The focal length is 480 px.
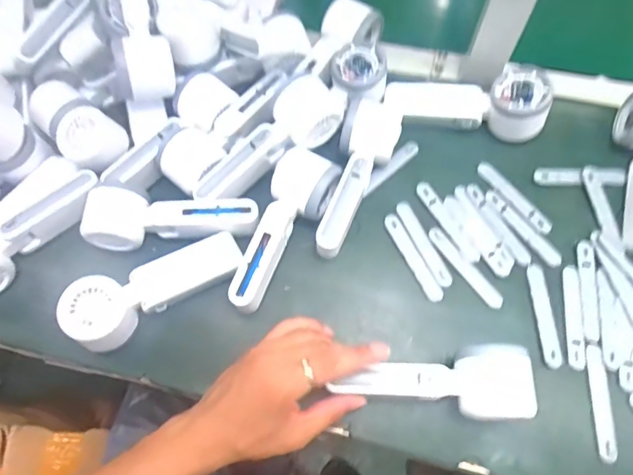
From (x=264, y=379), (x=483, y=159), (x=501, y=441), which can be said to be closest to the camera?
(x=264, y=379)

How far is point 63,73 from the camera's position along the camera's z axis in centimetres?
49.7

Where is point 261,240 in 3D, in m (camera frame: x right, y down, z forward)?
(-0.051, 0.003, 0.442)

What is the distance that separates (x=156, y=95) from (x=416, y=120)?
27.2cm

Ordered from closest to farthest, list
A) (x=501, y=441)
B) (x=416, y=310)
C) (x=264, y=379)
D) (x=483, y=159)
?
(x=264, y=379), (x=501, y=441), (x=416, y=310), (x=483, y=159)

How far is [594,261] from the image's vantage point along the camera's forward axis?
47.5 cm

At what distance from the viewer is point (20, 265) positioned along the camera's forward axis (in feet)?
1.502

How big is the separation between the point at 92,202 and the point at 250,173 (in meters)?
0.153

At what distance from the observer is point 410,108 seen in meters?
0.549

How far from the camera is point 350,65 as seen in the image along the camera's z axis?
51.0 centimetres

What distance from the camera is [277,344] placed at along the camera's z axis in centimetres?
39.9

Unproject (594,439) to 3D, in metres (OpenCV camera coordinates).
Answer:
(0.232, 0.169, 0.415)

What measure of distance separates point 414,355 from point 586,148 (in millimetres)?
293

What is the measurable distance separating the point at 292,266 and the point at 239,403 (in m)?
0.147

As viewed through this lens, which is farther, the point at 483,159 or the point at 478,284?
the point at 483,159

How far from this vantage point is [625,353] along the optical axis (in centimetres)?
44.1

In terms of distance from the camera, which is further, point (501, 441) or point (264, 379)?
point (501, 441)

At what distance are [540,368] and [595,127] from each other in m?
0.274

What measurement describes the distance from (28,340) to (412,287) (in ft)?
1.231

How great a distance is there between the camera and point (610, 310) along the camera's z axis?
0.458 m

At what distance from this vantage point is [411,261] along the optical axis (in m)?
0.476

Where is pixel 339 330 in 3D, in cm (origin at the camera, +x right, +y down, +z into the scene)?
(2.2, 8.8, 46.1)
